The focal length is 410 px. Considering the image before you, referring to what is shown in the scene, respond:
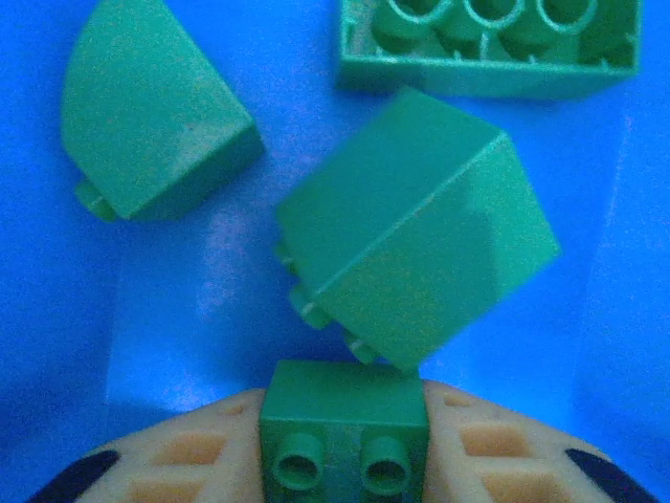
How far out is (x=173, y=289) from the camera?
104mm

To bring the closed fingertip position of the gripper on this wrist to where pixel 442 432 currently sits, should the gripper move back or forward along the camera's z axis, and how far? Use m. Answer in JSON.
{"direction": "back", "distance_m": 0.025}

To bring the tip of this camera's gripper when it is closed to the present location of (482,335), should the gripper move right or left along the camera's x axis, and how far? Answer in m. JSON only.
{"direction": "right", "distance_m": 0.039}

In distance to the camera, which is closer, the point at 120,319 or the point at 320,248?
the point at 320,248

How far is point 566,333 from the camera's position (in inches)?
4.50

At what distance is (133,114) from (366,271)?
50 mm

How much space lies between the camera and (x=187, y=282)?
10.4 cm

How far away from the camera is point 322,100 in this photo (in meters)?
0.103

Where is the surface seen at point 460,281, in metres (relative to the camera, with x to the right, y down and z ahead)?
(0.021, 0.005, 0.069)

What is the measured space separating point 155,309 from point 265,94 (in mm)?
61

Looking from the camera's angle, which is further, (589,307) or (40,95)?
(589,307)

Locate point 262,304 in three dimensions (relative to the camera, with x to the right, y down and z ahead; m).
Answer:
(-0.019, 0.014, 0.107)

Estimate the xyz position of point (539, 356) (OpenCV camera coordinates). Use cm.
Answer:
(5.7, 2.9, 11.4)

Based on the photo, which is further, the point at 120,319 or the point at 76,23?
the point at 120,319

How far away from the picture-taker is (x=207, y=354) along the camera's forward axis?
0.349 feet

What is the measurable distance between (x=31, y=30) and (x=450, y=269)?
0.086 meters

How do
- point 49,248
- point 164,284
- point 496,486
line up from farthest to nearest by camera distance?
point 164,284 > point 49,248 > point 496,486

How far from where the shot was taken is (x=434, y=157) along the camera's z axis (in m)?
0.066

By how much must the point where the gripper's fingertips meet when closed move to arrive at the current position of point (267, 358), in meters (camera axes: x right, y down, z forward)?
(-0.019, -0.007, 0.015)

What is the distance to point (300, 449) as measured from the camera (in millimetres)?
68

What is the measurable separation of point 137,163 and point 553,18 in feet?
0.337

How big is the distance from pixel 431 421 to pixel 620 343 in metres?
0.065

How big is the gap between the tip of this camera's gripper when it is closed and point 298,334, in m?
0.023

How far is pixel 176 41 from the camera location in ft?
0.236

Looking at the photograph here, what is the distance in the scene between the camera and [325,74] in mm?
103

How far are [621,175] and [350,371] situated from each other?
3.57 inches

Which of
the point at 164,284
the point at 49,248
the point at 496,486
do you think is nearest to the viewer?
the point at 496,486
